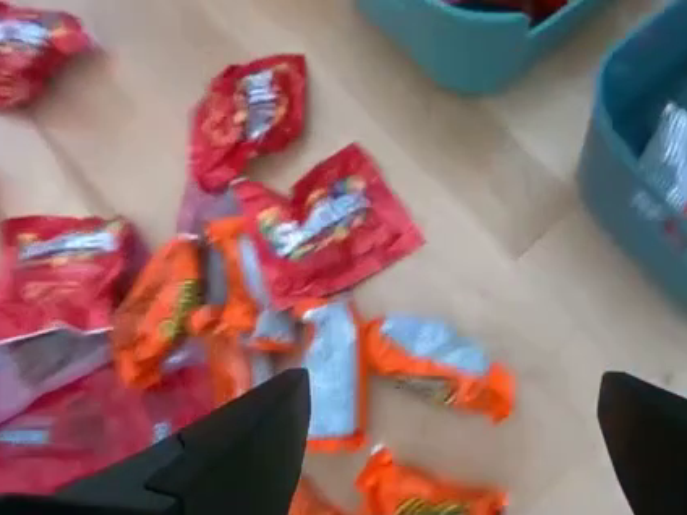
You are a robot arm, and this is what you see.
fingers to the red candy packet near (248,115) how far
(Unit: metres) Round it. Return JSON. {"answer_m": 0.22}
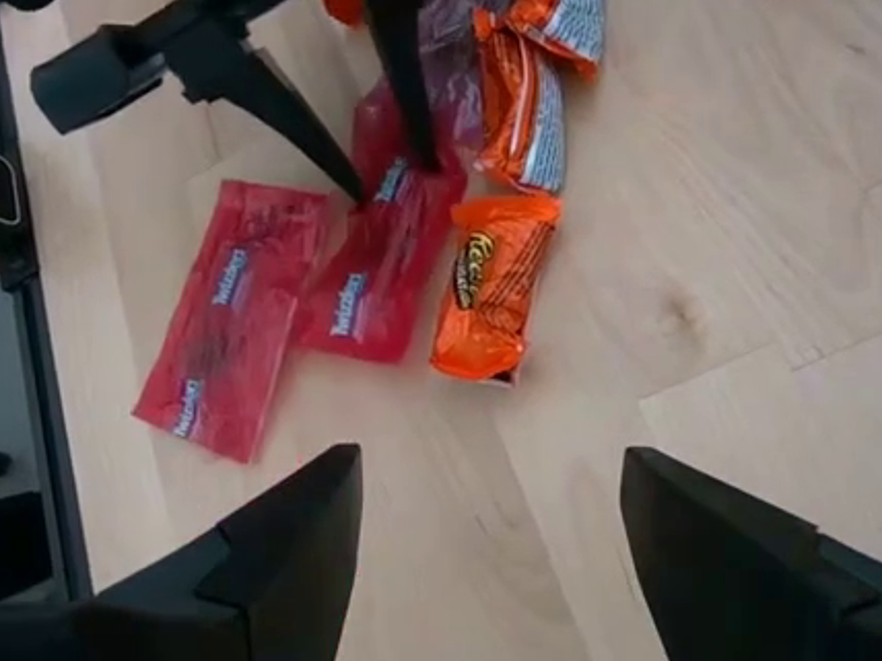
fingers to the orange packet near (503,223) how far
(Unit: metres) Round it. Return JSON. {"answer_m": 0.14}
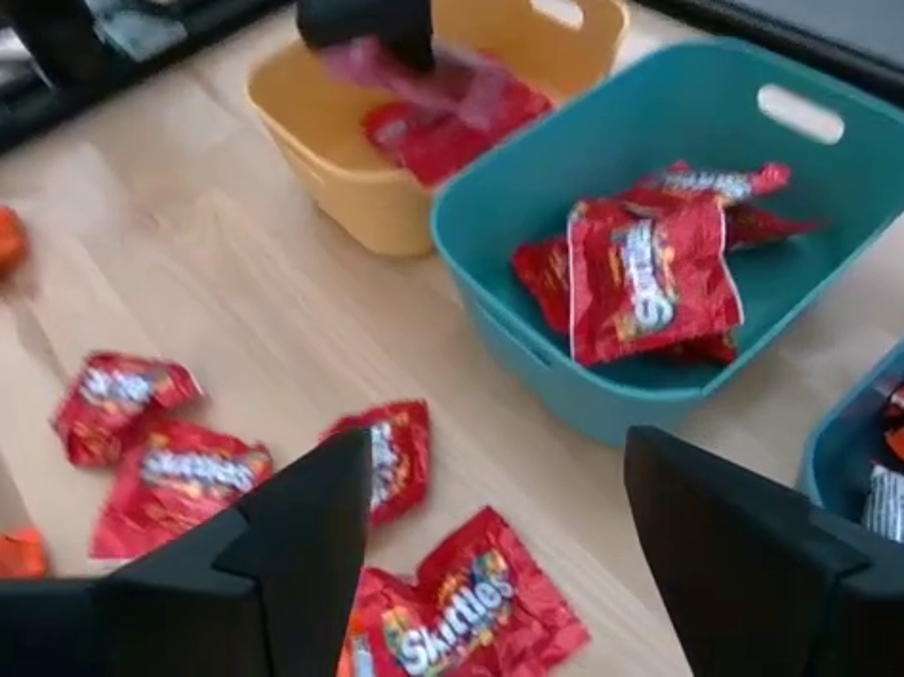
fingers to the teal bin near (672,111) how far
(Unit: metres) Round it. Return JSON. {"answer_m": 0.30}
